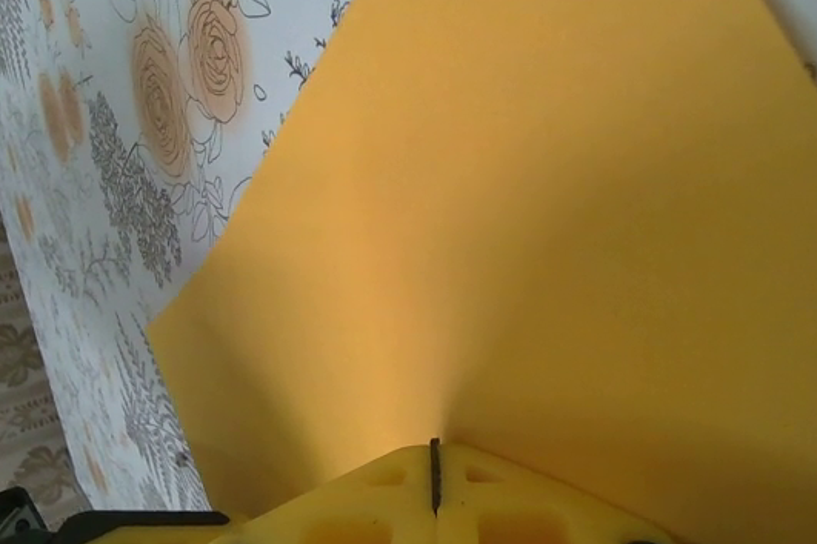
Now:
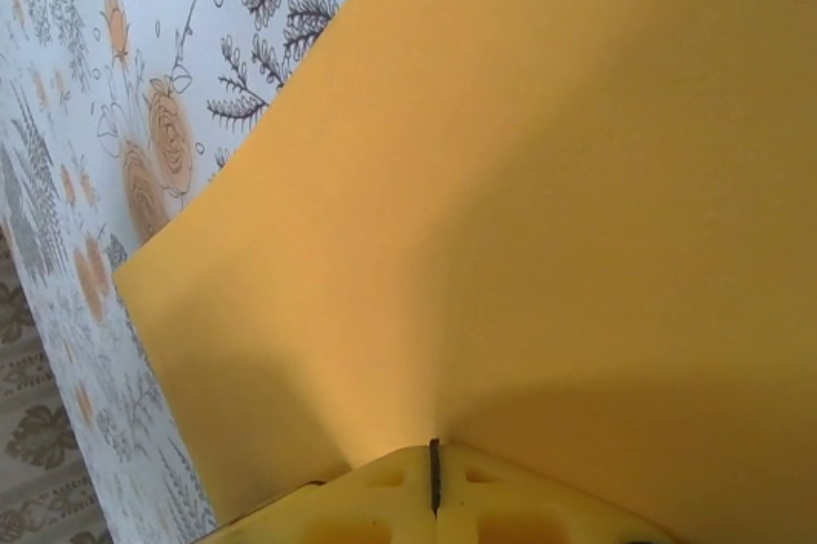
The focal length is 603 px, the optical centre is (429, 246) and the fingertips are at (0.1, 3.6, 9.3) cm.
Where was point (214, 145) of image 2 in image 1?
[283, 104]
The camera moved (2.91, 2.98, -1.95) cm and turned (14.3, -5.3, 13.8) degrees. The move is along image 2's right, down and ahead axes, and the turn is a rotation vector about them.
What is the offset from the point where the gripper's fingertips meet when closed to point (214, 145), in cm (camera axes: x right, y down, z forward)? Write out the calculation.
In image 1: (283, 104)
Lens distortion: small
Corrected for the turn = (283, 104) rotated by (-14.3, 5.3, -13.8) degrees = (332, 288)
Disparity in y = 288 - 145 = 143 px
Pixels from centre = 288 - 246 = 42 px
Depth = (focal length × move down - pixels from centre × move ahead) / disparity = (603 × 2.98 - 42 × (-1.95)) / 143 = (1796.94 - (-81.9)) / 143 = 1878.84 / 143 = 13.1 cm
Right of the camera = (x - centre x) × depth / focal length = (214 - 429) × 13.1 / 603 = -4.7 cm
Down from the camera = (y - centre y) × depth / focal length = (145 - 246) × 13.1 / 603 = -2.2 cm
Offset = (right, down, depth) - fingertips = (-4.7, -2.2, 13.1) - (0.1, 3.6, 9.3) = (-4.8, -5.8, 3.8) cm
Would the fingertips close on that exact spot? no
